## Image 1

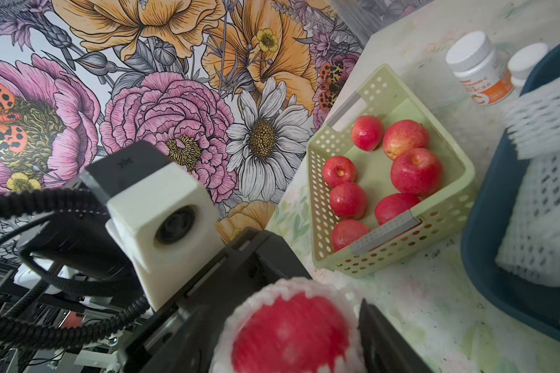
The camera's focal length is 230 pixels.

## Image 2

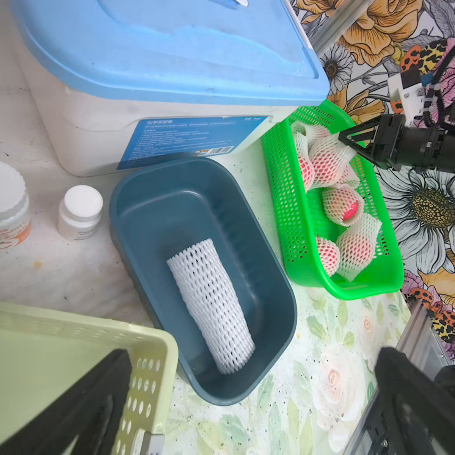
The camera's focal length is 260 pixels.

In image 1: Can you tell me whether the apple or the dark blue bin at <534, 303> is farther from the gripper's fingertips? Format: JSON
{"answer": "apple"}
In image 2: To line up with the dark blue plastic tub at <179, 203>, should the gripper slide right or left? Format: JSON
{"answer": "left"}
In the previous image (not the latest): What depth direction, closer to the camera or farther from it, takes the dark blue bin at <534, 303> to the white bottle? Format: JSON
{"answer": "farther"}
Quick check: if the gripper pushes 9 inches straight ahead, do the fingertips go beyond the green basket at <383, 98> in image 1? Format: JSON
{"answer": false}
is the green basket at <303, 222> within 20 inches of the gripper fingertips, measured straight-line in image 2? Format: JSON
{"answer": true}
